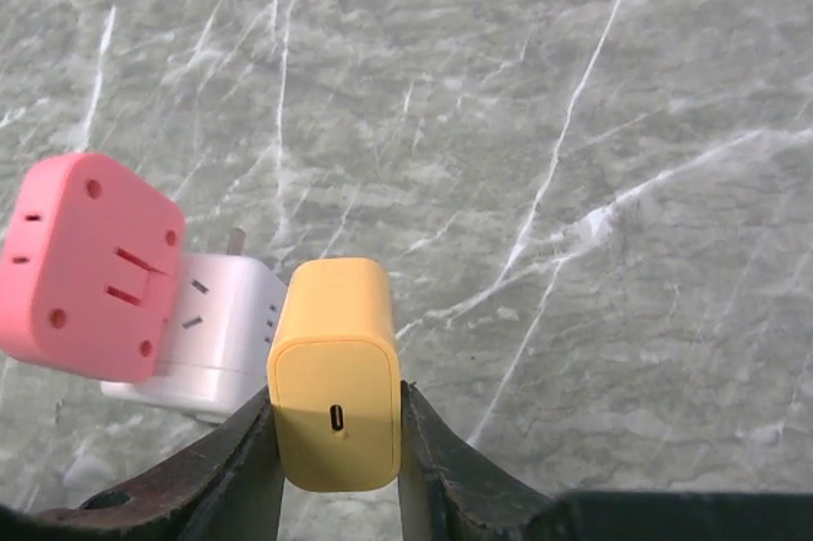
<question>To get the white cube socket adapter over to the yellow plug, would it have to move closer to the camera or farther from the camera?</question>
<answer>Closer</answer>
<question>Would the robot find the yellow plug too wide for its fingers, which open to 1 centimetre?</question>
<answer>Yes</answer>
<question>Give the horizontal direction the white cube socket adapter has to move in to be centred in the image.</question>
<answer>Right</answer>
